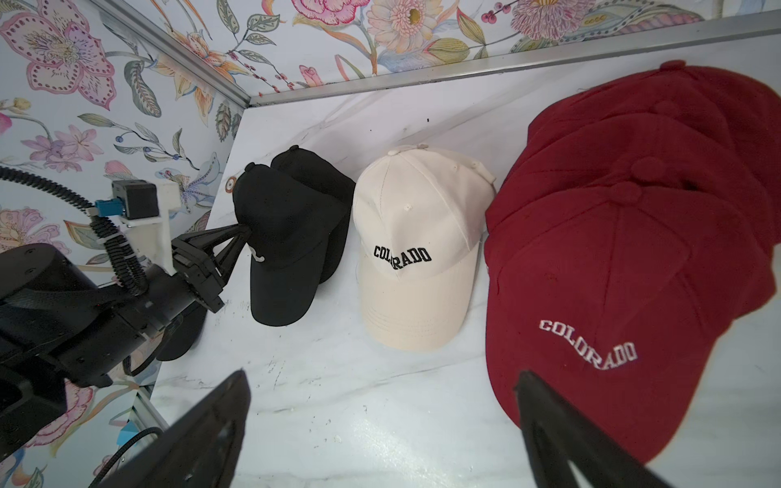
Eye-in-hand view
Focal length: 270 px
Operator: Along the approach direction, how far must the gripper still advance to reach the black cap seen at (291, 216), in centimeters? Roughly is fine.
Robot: Around 29 centimeters
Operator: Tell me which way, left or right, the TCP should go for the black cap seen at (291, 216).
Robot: Left
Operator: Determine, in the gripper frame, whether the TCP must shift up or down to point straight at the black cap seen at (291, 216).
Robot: Down
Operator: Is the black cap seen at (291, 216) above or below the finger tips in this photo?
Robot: Above
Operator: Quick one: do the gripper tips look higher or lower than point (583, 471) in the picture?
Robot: Higher
